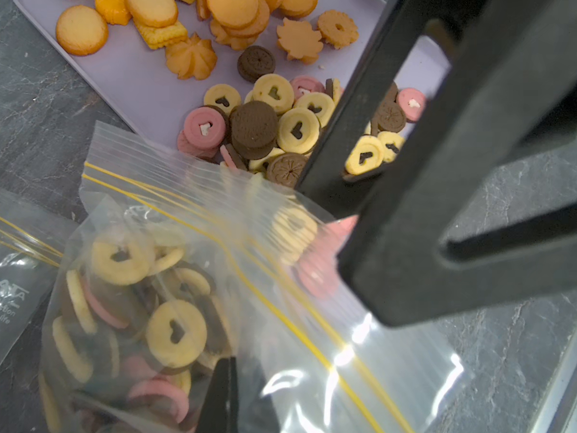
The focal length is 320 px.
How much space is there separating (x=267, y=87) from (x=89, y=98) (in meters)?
0.14

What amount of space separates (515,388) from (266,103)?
0.27m

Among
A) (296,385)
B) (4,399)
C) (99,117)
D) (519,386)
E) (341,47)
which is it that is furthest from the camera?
(341,47)

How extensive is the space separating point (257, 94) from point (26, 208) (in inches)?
6.92

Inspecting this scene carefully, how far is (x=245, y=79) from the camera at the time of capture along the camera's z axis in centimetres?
26.4

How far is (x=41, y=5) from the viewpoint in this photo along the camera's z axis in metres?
0.23

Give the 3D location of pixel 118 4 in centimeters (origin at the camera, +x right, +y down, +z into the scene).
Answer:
(-13.9, -16.4, 23.6)

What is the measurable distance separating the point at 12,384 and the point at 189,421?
0.465ft

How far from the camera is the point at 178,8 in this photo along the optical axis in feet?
0.87

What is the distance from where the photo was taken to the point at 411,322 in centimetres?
7.3

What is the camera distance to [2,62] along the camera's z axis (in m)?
0.21

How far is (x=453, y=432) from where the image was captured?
25.4 centimetres

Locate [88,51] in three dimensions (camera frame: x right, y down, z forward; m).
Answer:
(-0.159, -0.123, 0.227)

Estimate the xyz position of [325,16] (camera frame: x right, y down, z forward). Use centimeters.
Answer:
(3.4, -17.8, 30.5)

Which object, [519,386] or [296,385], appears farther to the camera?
[519,386]

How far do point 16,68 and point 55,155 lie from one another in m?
0.07

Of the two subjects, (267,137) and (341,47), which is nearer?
(267,137)

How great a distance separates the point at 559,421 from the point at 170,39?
0.39 m

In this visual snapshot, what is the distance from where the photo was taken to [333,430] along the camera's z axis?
8.1cm

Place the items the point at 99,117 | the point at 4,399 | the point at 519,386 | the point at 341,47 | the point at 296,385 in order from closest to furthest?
1. the point at 296,385
2. the point at 4,399
3. the point at 99,117
4. the point at 519,386
5. the point at 341,47

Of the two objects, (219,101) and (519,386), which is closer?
(219,101)

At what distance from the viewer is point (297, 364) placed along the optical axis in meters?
0.08

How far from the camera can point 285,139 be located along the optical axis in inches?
8.46
